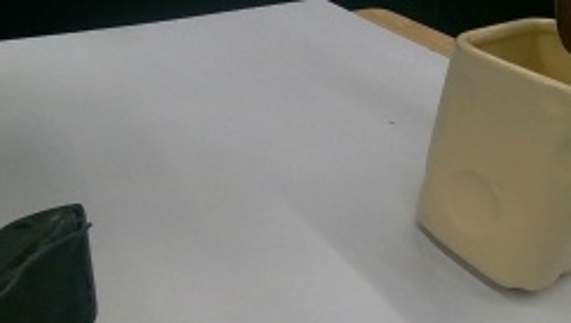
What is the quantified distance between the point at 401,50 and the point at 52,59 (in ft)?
1.09

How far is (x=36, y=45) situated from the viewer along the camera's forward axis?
48.4 cm

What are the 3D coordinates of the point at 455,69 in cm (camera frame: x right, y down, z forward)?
(7.7, -4.1, 23.0)

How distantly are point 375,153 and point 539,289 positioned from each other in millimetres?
146

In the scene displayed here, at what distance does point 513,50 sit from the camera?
25.8 centimetres

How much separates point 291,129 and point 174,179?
3.91 inches

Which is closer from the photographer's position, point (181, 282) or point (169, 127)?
point (181, 282)

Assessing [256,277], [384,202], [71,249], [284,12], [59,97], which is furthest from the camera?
[284,12]

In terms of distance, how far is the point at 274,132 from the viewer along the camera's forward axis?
0.37 meters

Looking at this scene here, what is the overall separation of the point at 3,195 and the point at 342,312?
8.23 inches

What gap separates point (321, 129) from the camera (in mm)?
378

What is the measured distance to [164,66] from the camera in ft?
1.51

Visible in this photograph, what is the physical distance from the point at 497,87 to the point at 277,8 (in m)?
0.45

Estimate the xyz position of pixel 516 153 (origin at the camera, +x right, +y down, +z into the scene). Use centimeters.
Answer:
(9.7, -0.3, 21.1)

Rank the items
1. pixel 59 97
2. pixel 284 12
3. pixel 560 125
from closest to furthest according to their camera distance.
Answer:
pixel 560 125 < pixel 59 97 < pixel 284 12

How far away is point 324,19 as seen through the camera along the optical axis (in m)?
0.59

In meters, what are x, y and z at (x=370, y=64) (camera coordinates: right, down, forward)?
(0.082, -0.092, 0.489)

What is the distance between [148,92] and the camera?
1.376 feet

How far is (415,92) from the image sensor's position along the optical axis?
44.4cm

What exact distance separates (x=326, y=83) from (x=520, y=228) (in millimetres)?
258

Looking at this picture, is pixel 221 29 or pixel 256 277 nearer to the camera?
pixel 256 277

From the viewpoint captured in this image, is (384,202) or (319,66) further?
(319,66)

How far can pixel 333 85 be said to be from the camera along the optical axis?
1.459ft
